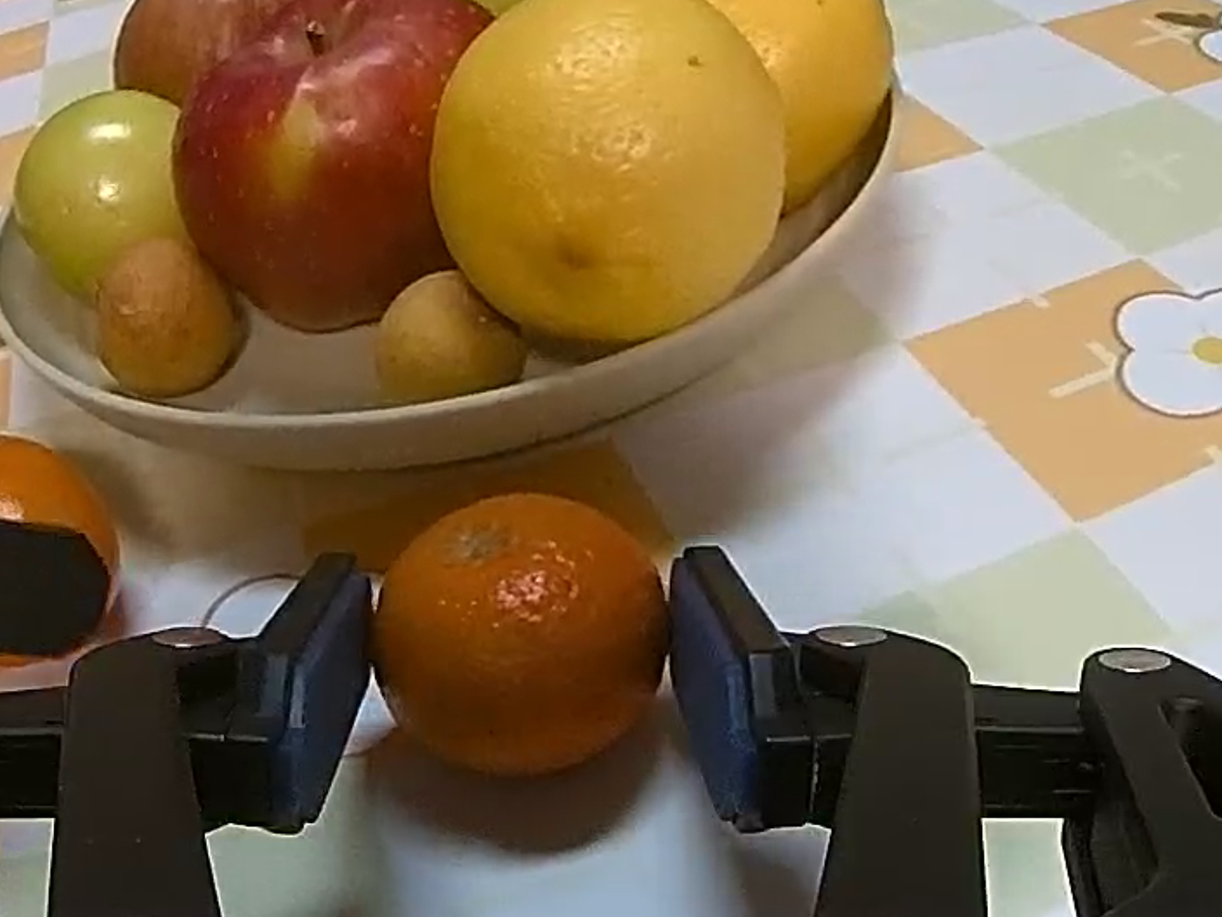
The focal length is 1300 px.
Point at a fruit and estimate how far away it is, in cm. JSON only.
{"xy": [613, 122], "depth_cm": 17.9}
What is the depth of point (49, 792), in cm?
8.7
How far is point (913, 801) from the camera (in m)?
0.073
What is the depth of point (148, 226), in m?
0.248
